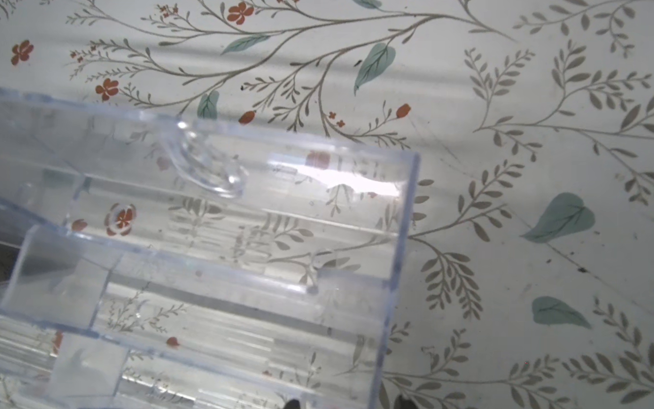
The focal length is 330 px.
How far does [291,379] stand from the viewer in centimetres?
13.9

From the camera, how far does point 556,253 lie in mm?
135

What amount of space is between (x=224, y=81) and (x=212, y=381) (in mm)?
148

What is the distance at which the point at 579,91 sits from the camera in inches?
6.14

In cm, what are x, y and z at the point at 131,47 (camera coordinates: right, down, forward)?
(-11.7, -8.7, 21.8)

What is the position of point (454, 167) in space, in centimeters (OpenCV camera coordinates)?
(6.2, -1.6, 15.6)

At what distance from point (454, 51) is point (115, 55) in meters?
0.20

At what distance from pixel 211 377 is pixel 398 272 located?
0.313 ft

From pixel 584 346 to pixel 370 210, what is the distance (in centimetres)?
10.5

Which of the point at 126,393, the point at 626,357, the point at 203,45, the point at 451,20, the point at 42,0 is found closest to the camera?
the point at 626,357

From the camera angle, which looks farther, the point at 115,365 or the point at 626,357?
the point at 115,365

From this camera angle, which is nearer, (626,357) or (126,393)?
(626,357)

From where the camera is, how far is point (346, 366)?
136 millimetres

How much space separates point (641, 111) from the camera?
147mm

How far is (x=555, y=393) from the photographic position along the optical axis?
0.388 feet

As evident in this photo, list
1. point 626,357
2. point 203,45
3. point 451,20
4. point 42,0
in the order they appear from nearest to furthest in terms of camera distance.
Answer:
1. point 626,357
2. point 451,20
3. point 203,45
4. point 42,0

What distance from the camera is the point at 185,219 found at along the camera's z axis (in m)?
0.17

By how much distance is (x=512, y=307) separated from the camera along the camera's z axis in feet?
0.43

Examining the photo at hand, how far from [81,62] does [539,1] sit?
269 millimetres

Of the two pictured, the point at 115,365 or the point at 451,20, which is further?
the point at 451,20

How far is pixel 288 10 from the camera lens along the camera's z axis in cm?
20.5

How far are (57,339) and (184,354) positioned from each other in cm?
6.7

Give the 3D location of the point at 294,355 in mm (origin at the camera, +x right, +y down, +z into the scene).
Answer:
(-14, 63, 142)
